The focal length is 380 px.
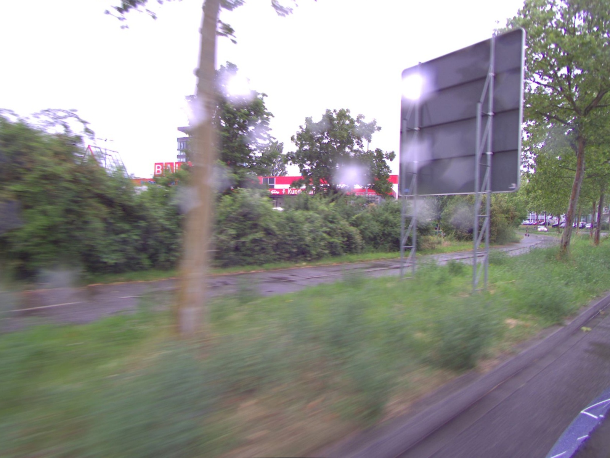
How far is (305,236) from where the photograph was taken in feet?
45.0

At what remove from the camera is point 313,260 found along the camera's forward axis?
537 inches

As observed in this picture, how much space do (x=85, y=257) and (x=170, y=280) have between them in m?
1.99

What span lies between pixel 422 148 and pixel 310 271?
465 centimetres

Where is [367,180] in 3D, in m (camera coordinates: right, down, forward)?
(4.16, -3.10, 25.36)

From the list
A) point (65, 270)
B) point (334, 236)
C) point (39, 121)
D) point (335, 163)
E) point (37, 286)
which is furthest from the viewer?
point (335, 163)

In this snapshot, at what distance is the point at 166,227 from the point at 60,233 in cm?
266

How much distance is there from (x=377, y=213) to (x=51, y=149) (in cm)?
1478

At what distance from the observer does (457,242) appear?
26.1 metres

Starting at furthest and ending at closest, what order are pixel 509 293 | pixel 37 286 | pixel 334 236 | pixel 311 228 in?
pixel 334 236 → pixel 311 228 → pixel 37 286 → pixel 509 293

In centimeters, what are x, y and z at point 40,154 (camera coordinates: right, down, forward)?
(-584, -158, 810)

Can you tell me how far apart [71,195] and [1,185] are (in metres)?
1.28

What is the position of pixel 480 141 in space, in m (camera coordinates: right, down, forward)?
(3.45, -1.66, 7.57)

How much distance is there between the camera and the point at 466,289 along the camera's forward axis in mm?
8040

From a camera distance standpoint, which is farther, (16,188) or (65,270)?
(65,270)

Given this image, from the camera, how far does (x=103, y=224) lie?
8.80 meters

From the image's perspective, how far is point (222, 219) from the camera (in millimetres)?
11622

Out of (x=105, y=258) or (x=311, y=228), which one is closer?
(x=105, y=258)

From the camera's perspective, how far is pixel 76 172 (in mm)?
8765

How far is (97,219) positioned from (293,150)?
16893 millimetres

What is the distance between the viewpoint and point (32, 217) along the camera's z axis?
25.0 ft

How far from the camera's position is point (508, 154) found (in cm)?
777

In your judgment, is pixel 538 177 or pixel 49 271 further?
pixel 538 177
